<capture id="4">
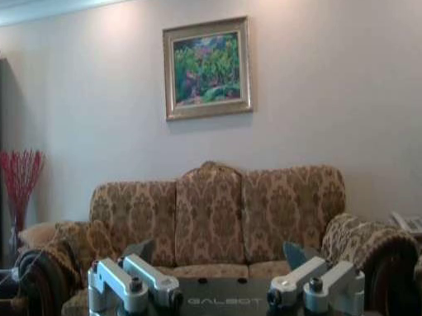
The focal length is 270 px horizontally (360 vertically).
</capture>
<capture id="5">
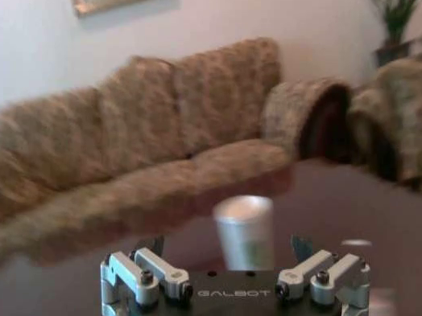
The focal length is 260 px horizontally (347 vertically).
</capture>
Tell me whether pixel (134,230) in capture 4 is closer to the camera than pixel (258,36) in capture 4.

Yes

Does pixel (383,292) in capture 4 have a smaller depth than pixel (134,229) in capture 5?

No

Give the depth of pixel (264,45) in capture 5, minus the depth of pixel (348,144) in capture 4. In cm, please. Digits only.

-47

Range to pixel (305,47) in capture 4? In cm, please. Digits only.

235

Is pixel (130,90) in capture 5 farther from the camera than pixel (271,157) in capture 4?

No

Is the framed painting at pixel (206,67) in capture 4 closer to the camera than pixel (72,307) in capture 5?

No

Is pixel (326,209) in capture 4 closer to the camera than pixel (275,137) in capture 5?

No

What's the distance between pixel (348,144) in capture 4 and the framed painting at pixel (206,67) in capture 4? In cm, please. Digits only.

132

